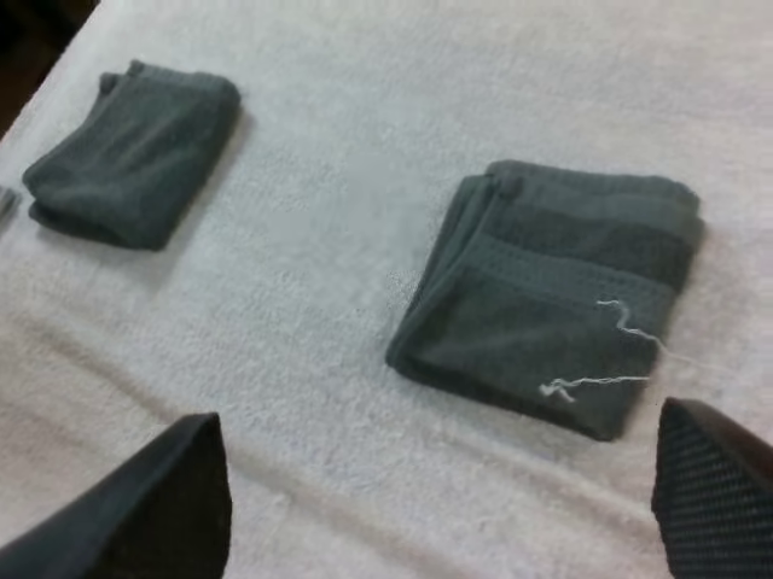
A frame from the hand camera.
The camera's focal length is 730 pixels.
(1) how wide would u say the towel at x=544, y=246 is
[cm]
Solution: 15
